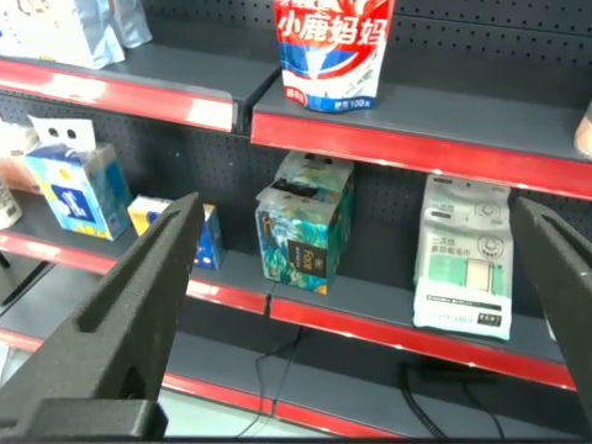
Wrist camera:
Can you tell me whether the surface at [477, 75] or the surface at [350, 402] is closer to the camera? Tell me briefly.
The surface at [477, 75] is closest.
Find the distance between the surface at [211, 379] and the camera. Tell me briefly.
It's about 99.1cm away.
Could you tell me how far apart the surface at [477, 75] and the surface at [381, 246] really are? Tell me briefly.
It comes to 39.9cm.
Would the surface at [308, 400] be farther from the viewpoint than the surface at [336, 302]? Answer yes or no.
yes
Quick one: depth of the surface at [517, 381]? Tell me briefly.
The camera is 100.0cm from the surface at [517, 381].
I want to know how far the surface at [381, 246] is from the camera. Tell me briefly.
Roughly 87.7cm from the viewpoint.
